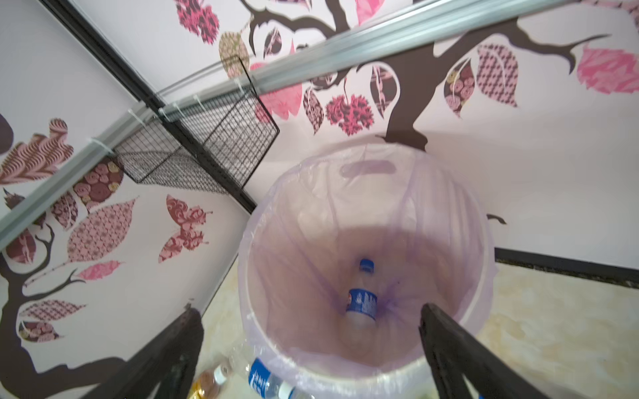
In this image, the spot at pixel (144,295) is behind the spot at pixel (377,42) by roughly 0.338 m.
Measured point to point, the spot at pixel (240,381) and the spot at pixel (377,42) are 0.643 m apart.
The spot at pixel (520,268) has a depth from the camera of 0.400 m.
The spot at pixel (135,278) appears at a camera distance of 0.571 m.
Between the spot at pixel (466,39) and the spot at pixel (427,145), the one more in the foreground is the spot at pixel (466,39).
